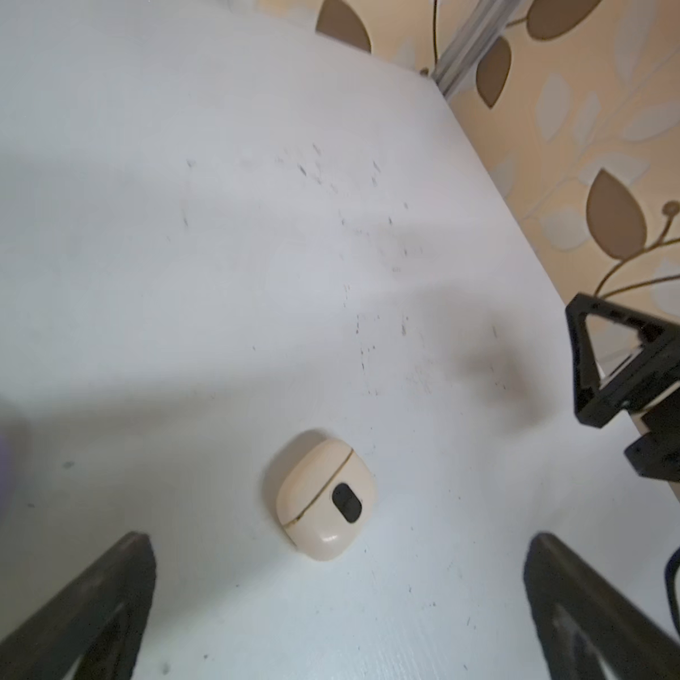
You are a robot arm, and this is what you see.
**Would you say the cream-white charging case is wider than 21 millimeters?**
yes

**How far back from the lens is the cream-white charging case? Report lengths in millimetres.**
around 195 millimeters

